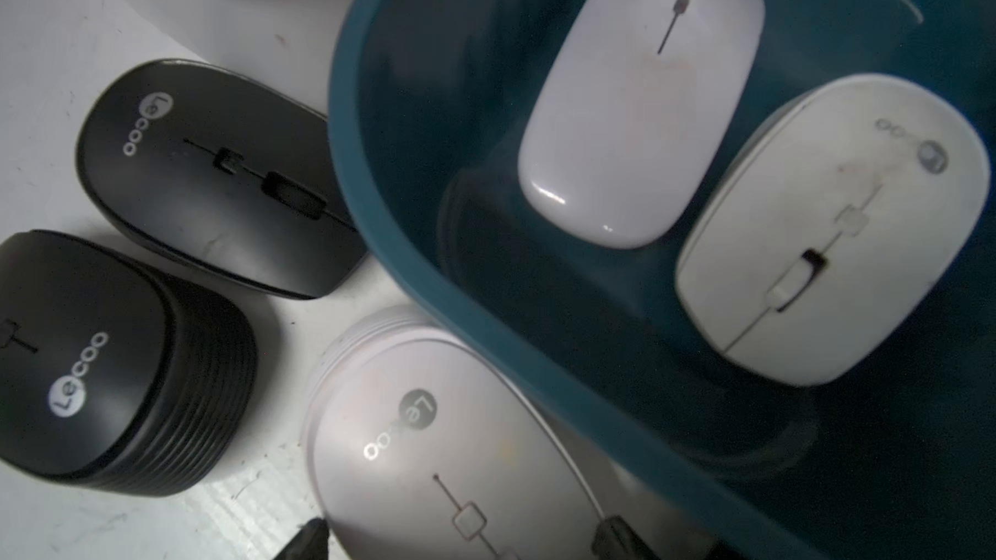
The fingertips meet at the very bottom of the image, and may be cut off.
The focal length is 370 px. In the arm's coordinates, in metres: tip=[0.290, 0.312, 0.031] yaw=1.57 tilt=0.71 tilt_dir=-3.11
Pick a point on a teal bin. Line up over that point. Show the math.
Teal bin: pixel (843, 477)
Spot straight below the gripper: (465, 536)
Gap right in the image ≈ 0.104 m
Gap up in the image ≈ 0.014 m
Image right, in the arm's axes = (cos(yaw), sin(yaw)) = (cos(1.57), sin(1.57)) = (0.001, 1.000)
Image up, in the arm's axes = (-sin(yaw), cos(yaw)) = (-1.000, 0.001)
Move = gap right × image right + gap up × image up = 0.104 × (0.001, 1.000) + 0.014 × (-1.000, 0.001) = (-0.014, 0.104) m
New position = tip + move = (0.290, 0.312) + (-0.014, 0.104) = (0.276, 0.416) m
Length of the move = √((-0.014)² + 0.104²) = 0.105 m
Lined up before the move (within 0.02 m)? 0.105 ≥ 0.02, so no
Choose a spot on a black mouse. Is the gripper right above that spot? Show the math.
Black mouse: pixel (204, 158)
Spot straight below the gripper: (465, 536)
Gap right in the image ≈ -0.074 m
Gap up in the image ≈ 0.095 m
Image right, in the arm's axes = (cos(yaw), sin(yaw)) = (cos(1.57), sin(1.57)) = (0.001, 1.000)
Image up, in the arm's axes = (-sin(yaw), cos(yaw)) = (-1.000, 0.001)
Move = gap right × image right + gap up × image up = -0.074 × (0.001, 1.000) + 0.095 × (-1.000, 0.001) = (-0.095, -0.074) m
New position = tip + move = (0.290, 0.312) + (-0.095, -0.074) = (0.195, 0.238) m
Length of the move = √((-0.095)² + (-0.074)²) = 0.120 m
Lined up (within 0.02 m)? 0.120 ≥ 0.02, so no
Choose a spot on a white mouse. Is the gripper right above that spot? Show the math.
White mouse: pixel (645, 82)
Spot straight below the gripper: (465, 536)
Gap right in the image ≈ 0.054 m
Gap up in the image ≈ 0.119 m
Image right, in the arm's axes = (cos(yaw), sin(yaw)) = (cos(1.57), sin(1.57)) = (0.001, 1.000)
Image up, in the arm's axes = (-sin(yaw), cos(yaw)) = (-1.000, 0.001)
Move = gap right × image right + gap up × image up = 0.054 × (0.001, 1.000) + 0.119 × (-1.000, 0.001) = (-0.119, 0.054) m
New position = tip + move = (0.290, 0.312) + (-0.119, 0.054) = (0.171, 0.366) m
Length of the move = √((-0.119)² + 0.054²) = 0.131 m
Lined up (within 0.02 m)? 0.131 ≥ 0.02, so no
